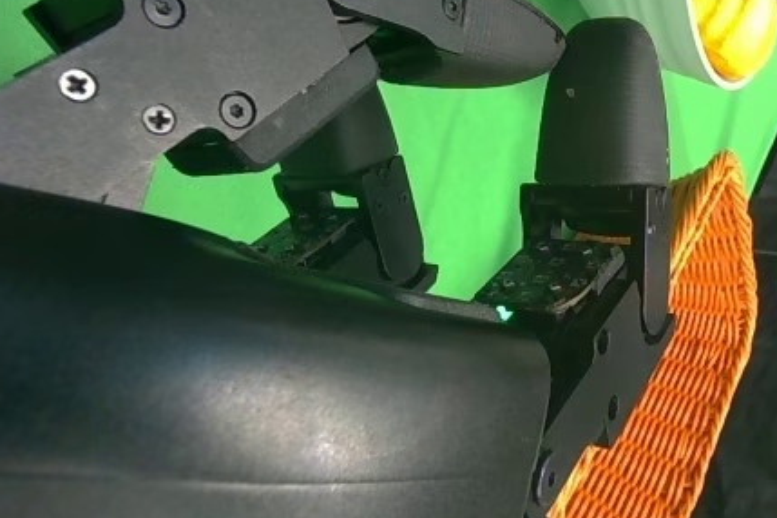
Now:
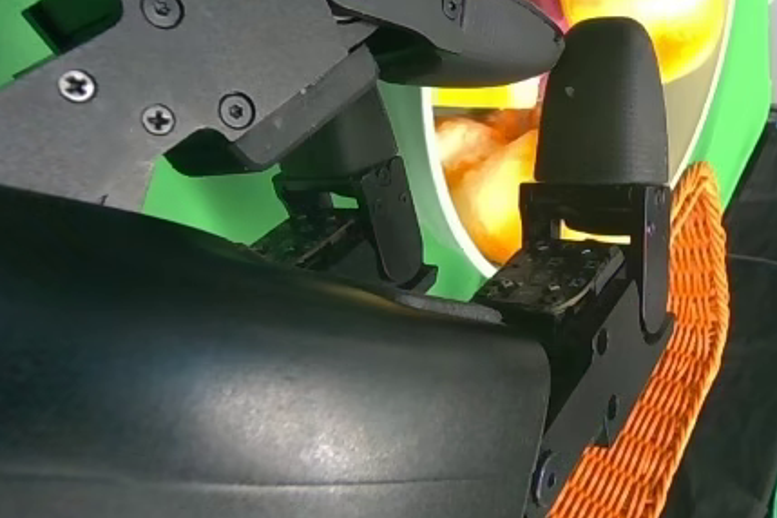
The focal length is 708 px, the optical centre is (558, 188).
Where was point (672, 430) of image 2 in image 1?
[707, 416]
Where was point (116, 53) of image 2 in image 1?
on the gripper
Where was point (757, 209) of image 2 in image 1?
out of view
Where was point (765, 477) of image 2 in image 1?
out of view
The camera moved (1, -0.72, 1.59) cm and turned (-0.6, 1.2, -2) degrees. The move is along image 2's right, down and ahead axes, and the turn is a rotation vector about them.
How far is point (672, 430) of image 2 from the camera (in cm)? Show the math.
Same point in image 1: (707, 416)
Lens distortion: small
With the camera's turn undone = (707, 416) rotated by (0.6, -1.2, 2) degrees = (683, 412)
Shift in y = 412 - 430 = -18 px
Pixels from centre = 412 - 188 = 224 px
Depth = (focal length * move down - pixels from centre * move ahead) / shift = (708 * (-0.72) - 224 * 1.59) / (-18) = (-509.76 - 356.16) / (-18) = -865.92 / (-18) = 48.1 cm
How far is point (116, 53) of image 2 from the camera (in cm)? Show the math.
Same point in image 1: it moves with the camera, so can't triangulate
Estimated depth ≈ 8.2 cm
